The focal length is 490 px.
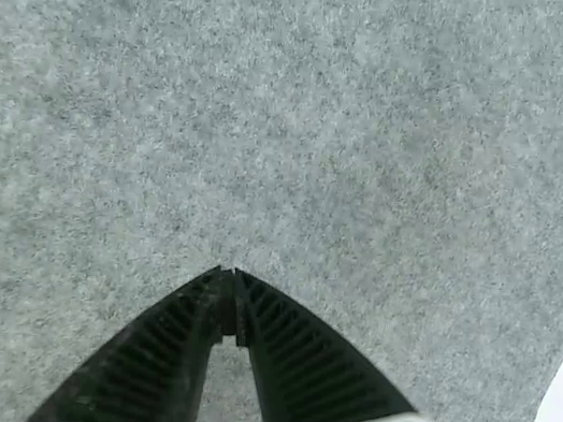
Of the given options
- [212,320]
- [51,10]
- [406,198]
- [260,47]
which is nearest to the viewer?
[212,320]

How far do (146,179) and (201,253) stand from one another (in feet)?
0.142

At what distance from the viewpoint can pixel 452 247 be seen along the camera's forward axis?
29.0 cm

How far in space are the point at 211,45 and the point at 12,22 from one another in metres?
0.077

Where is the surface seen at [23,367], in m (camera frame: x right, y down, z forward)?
(-0.111, 0.067, 0.206)

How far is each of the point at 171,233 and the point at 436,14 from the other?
175 mm

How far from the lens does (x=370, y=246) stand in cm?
26.7

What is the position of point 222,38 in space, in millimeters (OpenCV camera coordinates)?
(-26, -76, 215)

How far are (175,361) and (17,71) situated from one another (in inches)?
5.75

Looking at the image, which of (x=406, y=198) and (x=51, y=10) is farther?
(x=406, y=198)

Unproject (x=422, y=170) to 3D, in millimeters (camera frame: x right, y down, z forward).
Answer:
(77, -22, 272)

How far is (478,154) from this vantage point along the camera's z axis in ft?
0.937

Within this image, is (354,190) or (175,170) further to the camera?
(354,190)

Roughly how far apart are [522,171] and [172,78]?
21.6 centimetres

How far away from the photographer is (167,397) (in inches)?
3.45

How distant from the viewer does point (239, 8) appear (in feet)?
0.707

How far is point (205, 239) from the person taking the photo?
22.8cm

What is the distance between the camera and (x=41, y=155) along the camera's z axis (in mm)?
194

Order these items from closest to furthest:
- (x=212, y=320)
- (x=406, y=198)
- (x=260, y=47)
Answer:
(x=212, y=320) → (x=260, y=47) → (x=406, y=198)

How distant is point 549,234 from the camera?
0.321 metres

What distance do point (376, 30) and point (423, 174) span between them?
3.18 inches

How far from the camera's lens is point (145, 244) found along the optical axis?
0.217 meters

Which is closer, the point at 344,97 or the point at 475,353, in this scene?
the point at 344,97
